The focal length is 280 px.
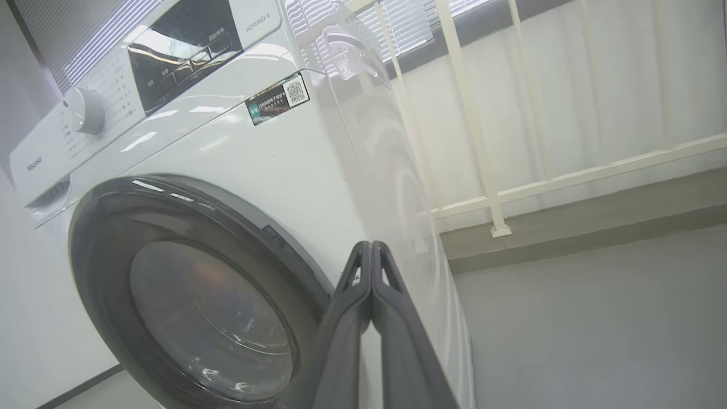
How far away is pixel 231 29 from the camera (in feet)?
0.807

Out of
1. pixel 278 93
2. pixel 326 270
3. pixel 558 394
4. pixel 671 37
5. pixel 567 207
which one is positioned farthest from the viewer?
pixel 567 207

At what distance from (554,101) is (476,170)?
1.044ft

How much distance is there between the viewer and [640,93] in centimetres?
81.8

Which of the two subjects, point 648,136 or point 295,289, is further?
point 648,136

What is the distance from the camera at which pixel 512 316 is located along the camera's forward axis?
794 mm

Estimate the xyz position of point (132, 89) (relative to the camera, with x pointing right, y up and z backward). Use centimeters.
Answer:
(-25.6, 13.0, -30.2)

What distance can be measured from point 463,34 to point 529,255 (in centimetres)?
76.5

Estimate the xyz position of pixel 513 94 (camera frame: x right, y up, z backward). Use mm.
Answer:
(495, 367, -912)

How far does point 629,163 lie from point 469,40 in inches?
25.33

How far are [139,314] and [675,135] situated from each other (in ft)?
4.776

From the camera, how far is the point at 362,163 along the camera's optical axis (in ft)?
1.030

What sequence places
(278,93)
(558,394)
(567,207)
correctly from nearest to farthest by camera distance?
(278,93) < (558,394) < (567,207)

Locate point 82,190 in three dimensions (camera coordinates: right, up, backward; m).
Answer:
(-0.391, 0.022, -0.377)

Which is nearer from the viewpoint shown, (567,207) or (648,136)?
(648,136)

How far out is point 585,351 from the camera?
622mm

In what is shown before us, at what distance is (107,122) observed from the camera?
0.328 metres

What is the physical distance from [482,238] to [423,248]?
689mm

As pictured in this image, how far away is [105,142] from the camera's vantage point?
0.335 metres

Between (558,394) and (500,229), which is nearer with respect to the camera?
(558,394)

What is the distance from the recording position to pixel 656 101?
2.667ft

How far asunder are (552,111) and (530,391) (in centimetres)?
81.8

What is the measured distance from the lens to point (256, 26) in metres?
0.237
